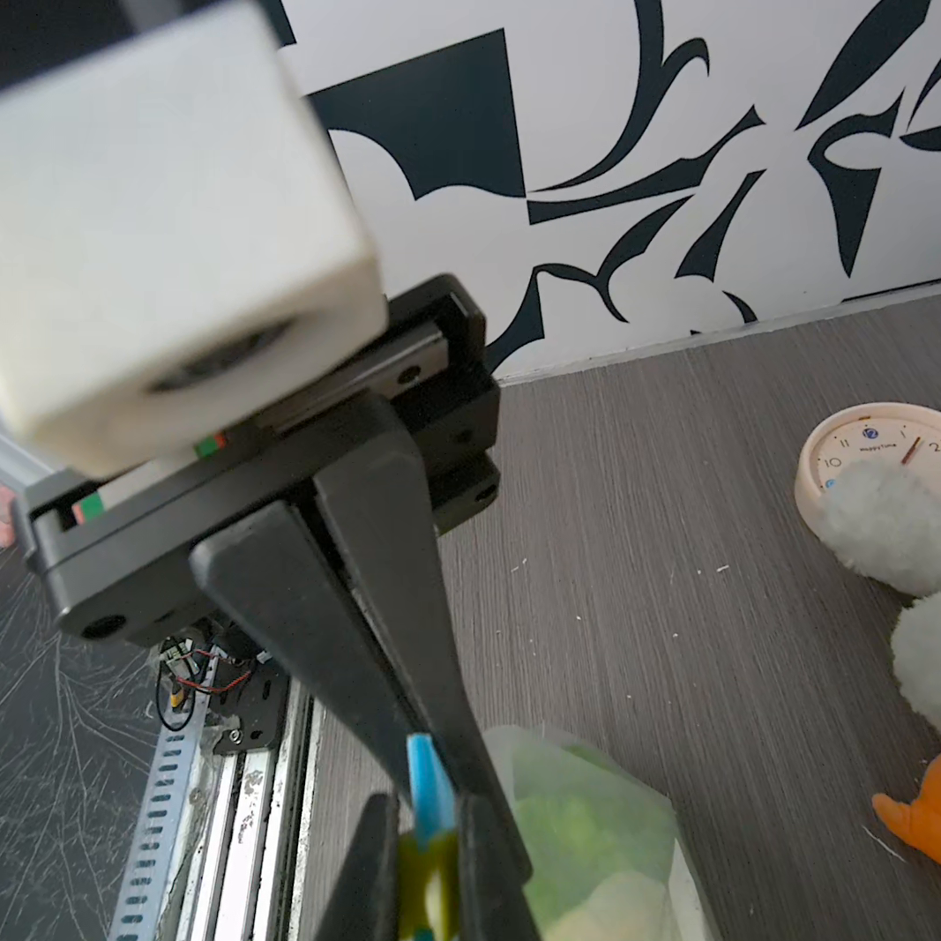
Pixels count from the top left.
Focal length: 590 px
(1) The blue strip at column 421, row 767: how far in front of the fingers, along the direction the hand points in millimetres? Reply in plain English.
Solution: Approx. 5 millimetres.
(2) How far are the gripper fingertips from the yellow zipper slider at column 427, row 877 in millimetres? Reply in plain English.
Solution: Approximately 13 millimetres.
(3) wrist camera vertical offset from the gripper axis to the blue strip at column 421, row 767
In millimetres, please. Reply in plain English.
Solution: Around 6 millimetres up, I think.
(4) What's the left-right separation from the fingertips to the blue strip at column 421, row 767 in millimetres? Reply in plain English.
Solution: That's 4 millimetres left.
